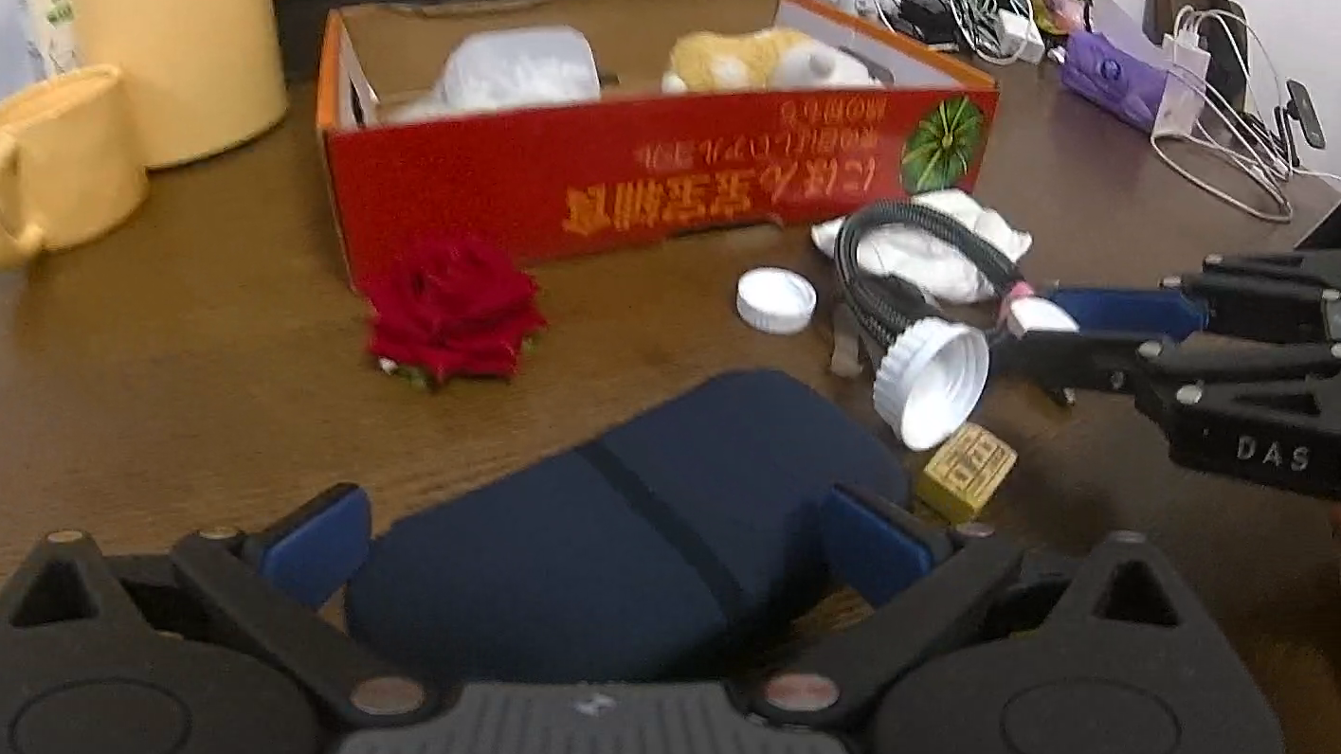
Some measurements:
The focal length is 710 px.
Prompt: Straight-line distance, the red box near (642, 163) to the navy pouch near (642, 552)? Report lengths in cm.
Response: Measured point to point, the red box near (642, 163) and the navy pouch near (642, 552) are 17.1 cm apart.

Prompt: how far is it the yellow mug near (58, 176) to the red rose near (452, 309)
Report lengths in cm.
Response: From the yellow mug near (58, 176) to the red rose near (452, 309) it is 25.0 cm.

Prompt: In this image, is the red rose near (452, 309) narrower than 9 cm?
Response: Yes.

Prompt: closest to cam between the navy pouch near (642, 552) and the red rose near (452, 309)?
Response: In the comparison between the navy pouch near (642, 552) and the red rose near (452, 309), the closer to the camera is the navy pouch.

